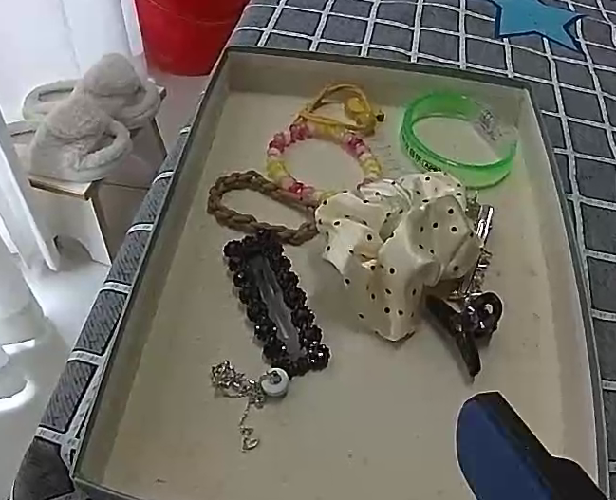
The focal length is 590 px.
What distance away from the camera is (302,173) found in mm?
346

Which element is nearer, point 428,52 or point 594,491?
point 594,491

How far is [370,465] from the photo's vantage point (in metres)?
0.24

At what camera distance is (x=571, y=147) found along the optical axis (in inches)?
15.01

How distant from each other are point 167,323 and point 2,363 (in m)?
0.66

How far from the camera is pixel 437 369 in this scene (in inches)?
10.68

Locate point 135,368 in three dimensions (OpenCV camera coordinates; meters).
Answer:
(-0.079, 0.056, 0.262)

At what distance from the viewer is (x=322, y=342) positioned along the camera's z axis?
27.5 centimetres

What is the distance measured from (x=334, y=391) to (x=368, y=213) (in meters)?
0.08

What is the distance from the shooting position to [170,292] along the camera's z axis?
0.29 m

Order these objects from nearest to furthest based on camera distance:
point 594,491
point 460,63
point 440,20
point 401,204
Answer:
point 594,491, point 401,204, point 460,63, point 440,20

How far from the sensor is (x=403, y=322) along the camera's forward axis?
26.9cm

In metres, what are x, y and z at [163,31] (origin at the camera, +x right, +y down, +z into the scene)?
(-0.311, -0.487, 1.212)

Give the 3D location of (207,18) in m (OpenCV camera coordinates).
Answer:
(-0.211, -0.511, 1.209)

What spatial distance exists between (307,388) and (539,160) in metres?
0.20

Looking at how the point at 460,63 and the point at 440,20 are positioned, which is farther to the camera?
the point at 440,20

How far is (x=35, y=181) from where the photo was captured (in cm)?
83.2

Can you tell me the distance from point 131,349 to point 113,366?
0.02 metres

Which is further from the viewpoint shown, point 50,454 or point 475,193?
point 475,193

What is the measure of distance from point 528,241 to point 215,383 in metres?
0.19

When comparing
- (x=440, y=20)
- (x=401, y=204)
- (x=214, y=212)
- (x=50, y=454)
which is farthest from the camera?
(x=440, y=20)

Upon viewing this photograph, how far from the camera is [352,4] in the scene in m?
0.49

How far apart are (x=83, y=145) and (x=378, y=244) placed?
68.3cm
